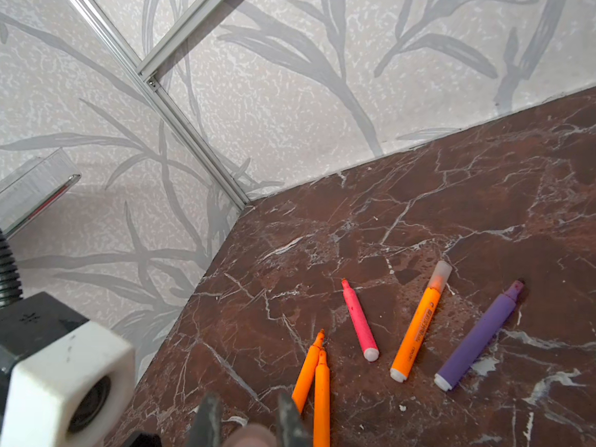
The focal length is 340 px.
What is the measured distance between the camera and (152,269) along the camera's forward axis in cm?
72.5

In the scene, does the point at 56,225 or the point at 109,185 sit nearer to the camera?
the point at 56,225

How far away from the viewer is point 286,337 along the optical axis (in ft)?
1.579

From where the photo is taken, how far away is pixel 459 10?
0.520 metres

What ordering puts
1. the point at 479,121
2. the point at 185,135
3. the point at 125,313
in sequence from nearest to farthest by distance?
the point at 479,121
the point at 125,313
the point at 185,135

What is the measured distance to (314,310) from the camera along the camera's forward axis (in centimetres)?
48.8

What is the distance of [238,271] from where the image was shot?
678mm

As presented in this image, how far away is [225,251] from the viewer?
0.774 m

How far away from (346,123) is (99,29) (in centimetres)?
57.2

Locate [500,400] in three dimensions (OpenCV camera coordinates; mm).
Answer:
(156, 131, 307)

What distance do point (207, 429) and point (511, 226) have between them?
1.388 feet

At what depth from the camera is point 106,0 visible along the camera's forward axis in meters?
0.666

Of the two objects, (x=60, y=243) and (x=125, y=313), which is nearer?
(x=60, y=243)

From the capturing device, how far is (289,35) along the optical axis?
61.3 cm

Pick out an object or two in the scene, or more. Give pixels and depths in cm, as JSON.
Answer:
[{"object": "pink pen", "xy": [359, 324], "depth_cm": 41.4}, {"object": "purple pen", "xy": [479, 337], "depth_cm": 33.8}, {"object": "capped orange pen", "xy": [418, 330], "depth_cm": 37.4}]

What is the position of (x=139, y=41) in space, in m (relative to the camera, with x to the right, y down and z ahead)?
(-0.354, -0.379, 0.712)

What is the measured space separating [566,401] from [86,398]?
1.063 ft

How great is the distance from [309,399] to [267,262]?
0.925ft
